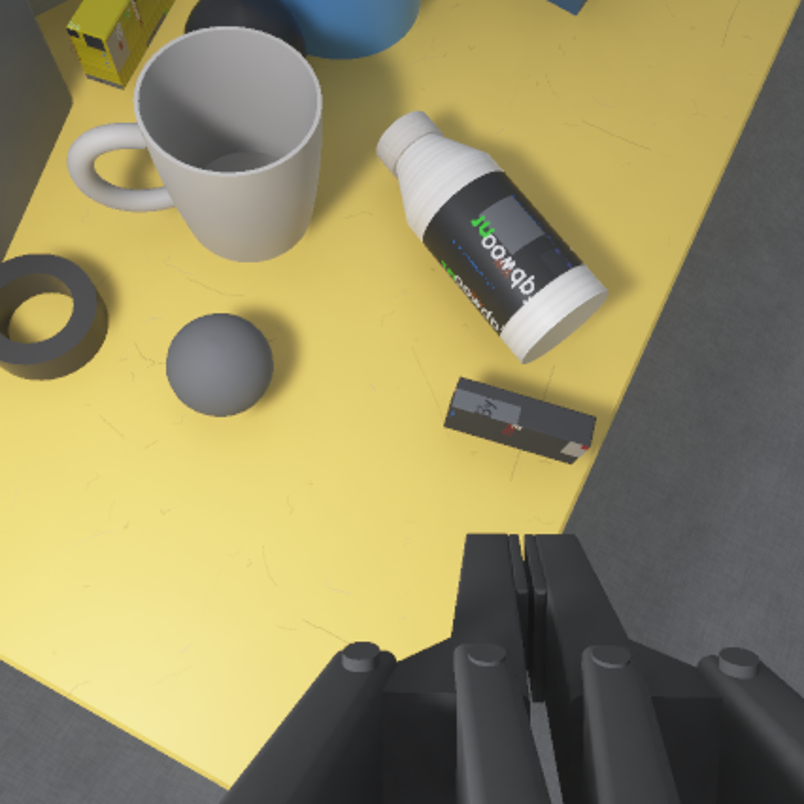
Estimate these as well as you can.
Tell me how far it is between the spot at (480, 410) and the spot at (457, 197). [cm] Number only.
9
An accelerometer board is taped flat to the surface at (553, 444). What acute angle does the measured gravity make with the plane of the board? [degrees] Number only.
2
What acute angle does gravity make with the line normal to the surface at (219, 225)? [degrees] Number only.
85
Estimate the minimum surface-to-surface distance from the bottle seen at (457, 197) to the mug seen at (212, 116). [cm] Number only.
3
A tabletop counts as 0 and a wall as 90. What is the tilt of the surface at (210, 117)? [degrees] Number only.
85
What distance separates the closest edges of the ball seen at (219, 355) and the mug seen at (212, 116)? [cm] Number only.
3
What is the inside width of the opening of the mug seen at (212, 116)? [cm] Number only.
7
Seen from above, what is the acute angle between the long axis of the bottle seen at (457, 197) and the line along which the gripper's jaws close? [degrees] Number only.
51
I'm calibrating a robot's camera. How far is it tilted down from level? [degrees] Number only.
71
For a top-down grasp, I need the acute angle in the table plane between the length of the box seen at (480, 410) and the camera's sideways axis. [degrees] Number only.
16
